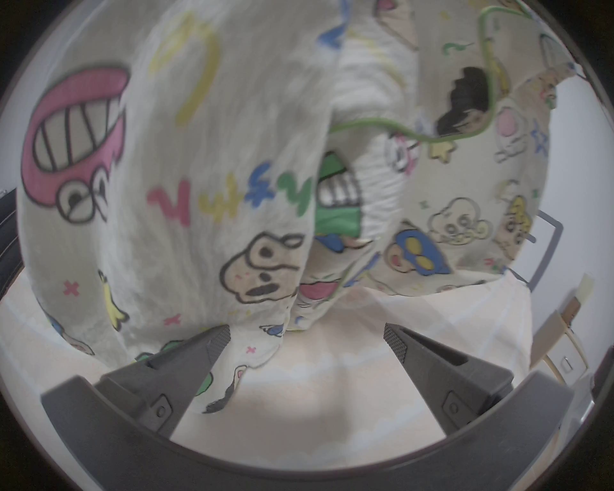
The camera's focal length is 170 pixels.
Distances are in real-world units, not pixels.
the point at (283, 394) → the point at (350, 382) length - 7 cm
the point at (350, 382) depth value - 13 cm
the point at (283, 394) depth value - 11 cm
